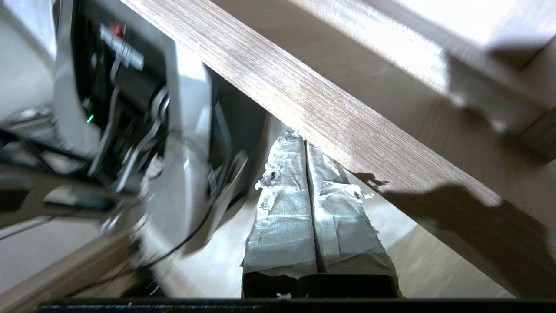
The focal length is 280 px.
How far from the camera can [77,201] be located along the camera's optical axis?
59.1 cm

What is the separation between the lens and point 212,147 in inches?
20.33

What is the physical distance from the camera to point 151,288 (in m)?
1.446

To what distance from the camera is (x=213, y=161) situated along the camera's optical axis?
532 millimetres

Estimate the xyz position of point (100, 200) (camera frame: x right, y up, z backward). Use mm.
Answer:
(-431, -100, -652)

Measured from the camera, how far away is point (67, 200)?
22.07 inches

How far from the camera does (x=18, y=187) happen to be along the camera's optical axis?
0.442 meters

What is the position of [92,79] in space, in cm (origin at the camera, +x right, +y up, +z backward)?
(-46.5, 19.4, -67.1)

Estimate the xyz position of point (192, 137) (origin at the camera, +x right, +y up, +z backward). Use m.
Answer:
(-0.164, 0.038, -0.507)

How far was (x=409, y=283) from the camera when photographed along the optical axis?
1.406 ft

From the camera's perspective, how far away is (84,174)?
0.690m

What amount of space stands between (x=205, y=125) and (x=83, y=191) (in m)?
0.336

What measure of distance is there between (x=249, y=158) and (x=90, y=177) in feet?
1.335

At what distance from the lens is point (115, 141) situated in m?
0.693
